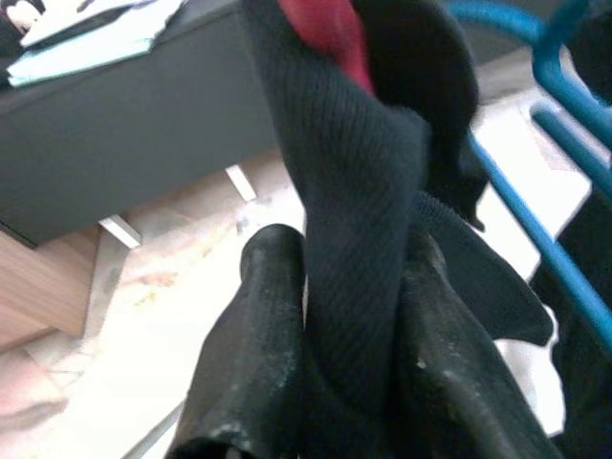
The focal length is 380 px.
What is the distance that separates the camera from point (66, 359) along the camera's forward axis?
96.2cm

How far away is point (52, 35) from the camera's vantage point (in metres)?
0.66

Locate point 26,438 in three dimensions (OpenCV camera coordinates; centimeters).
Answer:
(-62.7, 46.0, 86.3)

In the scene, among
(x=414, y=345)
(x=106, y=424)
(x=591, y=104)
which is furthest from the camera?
(x=106, y=424)

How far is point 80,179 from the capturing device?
0.84 m

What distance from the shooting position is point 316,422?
6.0 cm

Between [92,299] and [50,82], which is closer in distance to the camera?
[50,82]

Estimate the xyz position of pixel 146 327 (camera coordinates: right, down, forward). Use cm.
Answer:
(-39.3, 23.3, 95.2)

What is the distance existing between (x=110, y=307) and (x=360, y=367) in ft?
3.66

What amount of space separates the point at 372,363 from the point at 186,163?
2.870 ft

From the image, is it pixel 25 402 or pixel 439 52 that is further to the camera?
pixel 25 402

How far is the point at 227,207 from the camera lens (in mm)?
1129

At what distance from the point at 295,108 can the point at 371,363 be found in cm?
4.2

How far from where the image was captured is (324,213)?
6.2 cm

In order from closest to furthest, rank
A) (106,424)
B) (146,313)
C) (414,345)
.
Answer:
1. (414,345)
2. (106,424)
3. (146,313)

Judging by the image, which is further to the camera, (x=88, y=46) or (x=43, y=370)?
(x=43, y=370)

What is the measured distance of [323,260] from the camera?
0.06 meters

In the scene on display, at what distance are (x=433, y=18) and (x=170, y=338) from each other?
0.96 metres

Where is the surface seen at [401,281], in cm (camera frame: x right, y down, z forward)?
(1.6, 0.8, 6.4)

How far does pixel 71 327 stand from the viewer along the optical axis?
3.307 ft

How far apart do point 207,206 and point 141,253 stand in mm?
236

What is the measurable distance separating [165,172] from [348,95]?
88.5 cm

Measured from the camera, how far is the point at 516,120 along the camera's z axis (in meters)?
1.03
